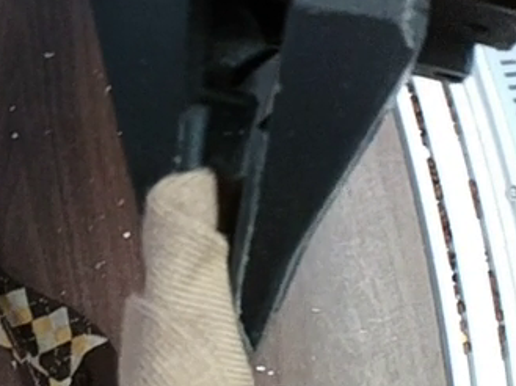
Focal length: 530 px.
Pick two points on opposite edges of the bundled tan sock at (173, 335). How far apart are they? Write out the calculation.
Physical size ≈ 2.0 cm
Endpoints: (123, 337), (239, 333)
Size in pixels = √((239 − 123)² + (337 − 333)²) = 116 px
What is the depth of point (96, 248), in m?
0.340
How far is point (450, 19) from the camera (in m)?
0.096
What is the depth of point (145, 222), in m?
0.092
